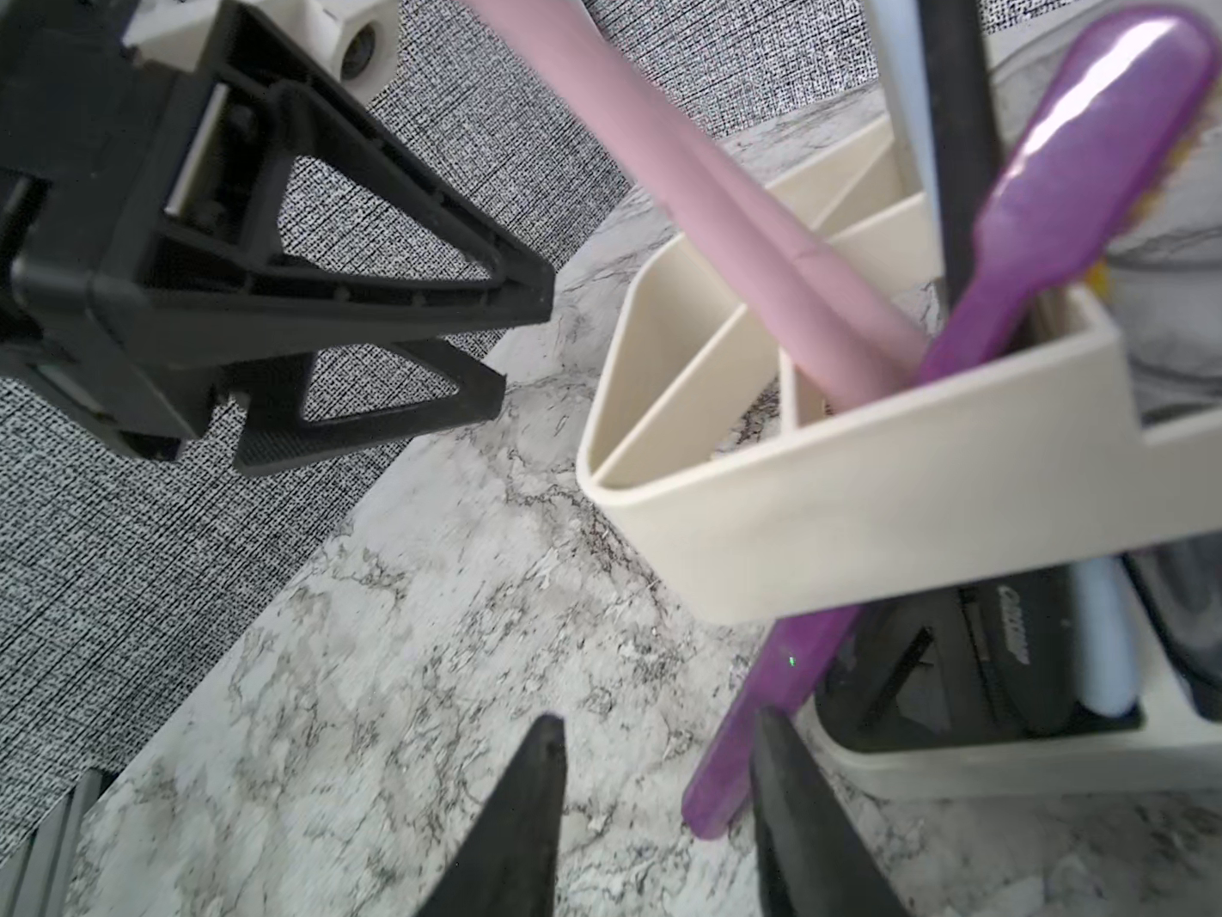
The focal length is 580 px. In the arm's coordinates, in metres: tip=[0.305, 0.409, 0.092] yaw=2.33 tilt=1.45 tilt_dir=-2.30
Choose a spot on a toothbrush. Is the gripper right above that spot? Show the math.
Toothbrush: pixel (1134, 81)
Going straight down, the gripper lands at: (849, 906)
Gap right in the picture: about 0.085 m
Gap up in the picture: about 0.010 m
Picture right, in the arm's axes = (cos(yaw), sin(yaw)) = (cos(2.33), sin(2.33)) = (-0.688, 0.725)
Picture up, in the arm's axes = (-sin(yaw), cos(yaw)) = (-0.725, -0.688)
Move = gap right * picture right + gap up * picture up = 0.085 * (-0.688, 0.725) + 0.010 * (-0.725, -0.688) = (-0.066, 0.055) m
Target = tip + move = (0.305, 0.409) + (-0.066, 0.055) = (0.239, 0.464) m
Distance to move = sqrt((-0.066)^2 + 0.055^2) = 0.086 m
Lined up (within 0.02 m)? 0.086 >= 0.02, so no
